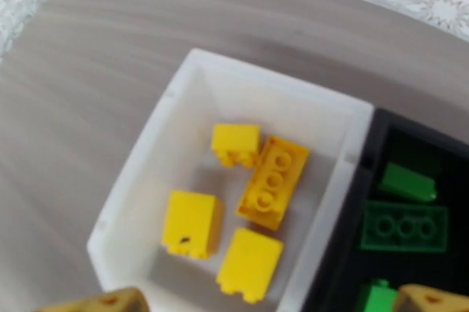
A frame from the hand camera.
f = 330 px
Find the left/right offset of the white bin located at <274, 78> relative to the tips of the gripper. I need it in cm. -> left 0.3
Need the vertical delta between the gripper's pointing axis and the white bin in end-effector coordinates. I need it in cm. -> up 3.4
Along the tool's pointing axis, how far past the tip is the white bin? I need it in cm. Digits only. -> 13.1
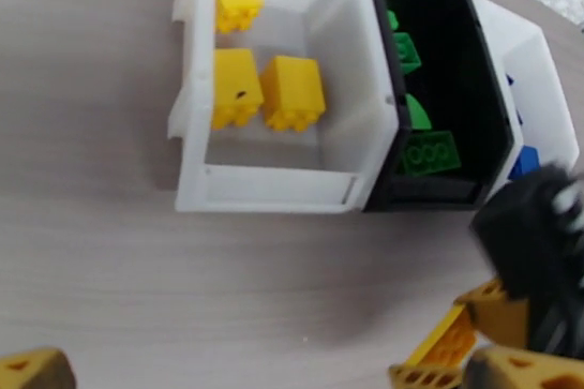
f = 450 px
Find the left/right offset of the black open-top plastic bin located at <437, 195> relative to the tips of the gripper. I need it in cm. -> right 12.8
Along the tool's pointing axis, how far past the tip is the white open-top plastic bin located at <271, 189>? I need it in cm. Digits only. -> 16.4
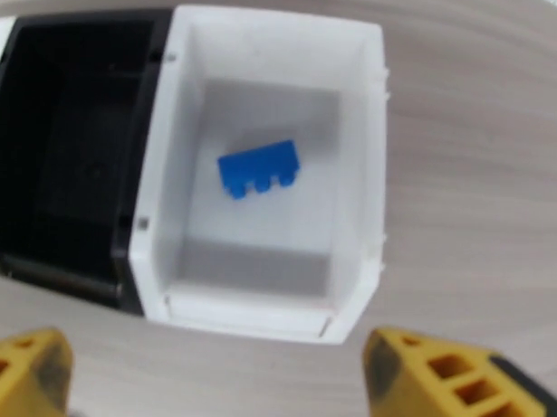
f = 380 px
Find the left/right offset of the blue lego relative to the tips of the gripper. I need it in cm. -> right 1.9
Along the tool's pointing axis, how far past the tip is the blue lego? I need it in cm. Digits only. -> 14.1
